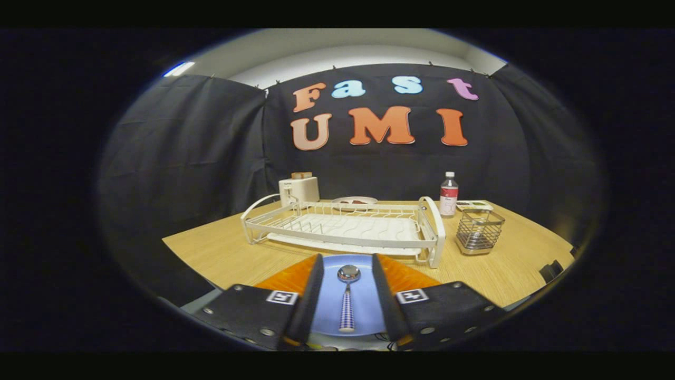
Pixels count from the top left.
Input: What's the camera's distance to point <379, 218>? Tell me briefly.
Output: The camera sees point <379, 218> at a depth of 21.7 in.
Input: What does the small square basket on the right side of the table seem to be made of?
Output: Metal wire
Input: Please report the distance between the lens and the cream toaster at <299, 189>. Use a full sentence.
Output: The cream toaster at <299, 189> has a depth from the camera of 27.9 in.
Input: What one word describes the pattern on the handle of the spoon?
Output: Checkered
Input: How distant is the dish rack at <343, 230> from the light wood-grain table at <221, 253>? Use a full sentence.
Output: Taking depth into account, the light wood-grain table at <221, 253> and the dish rack at <343, 230> are 12.9 in apart.
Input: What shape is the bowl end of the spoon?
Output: The bowl end of the spoon is rounded.
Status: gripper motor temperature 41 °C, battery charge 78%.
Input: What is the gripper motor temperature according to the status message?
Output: The gripper motor temperature is 41 °C.
